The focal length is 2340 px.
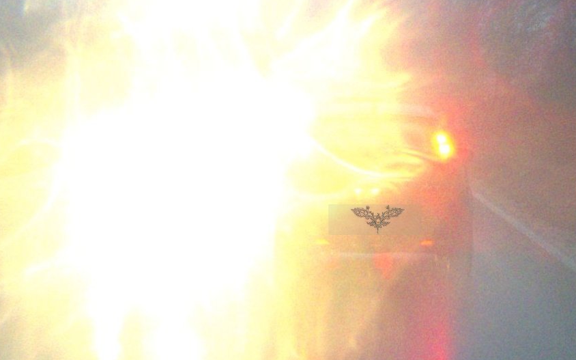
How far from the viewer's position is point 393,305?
1851 centimetres

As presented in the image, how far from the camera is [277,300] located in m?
18.4

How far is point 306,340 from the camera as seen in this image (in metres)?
18.4

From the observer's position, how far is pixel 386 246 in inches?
728

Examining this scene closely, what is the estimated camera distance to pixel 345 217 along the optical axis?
18518 mm

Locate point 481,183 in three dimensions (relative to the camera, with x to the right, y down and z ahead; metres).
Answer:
(1.53, 0.03, 18.51)

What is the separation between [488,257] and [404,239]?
0.68 metres

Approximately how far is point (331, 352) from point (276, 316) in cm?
54

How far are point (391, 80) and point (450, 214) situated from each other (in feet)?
3.84

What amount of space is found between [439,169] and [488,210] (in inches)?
19.4

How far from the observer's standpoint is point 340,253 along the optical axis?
18.5 metres

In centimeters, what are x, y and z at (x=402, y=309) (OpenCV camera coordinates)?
(90, 102, 1851)

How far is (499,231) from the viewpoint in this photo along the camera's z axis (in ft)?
60.6

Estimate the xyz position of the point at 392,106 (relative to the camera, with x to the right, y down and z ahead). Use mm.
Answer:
(831, -579, 18713)

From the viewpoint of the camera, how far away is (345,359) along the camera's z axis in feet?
60.8

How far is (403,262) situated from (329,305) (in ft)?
2.22

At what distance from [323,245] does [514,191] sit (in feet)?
5.16

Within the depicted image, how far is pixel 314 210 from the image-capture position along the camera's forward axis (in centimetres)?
1852
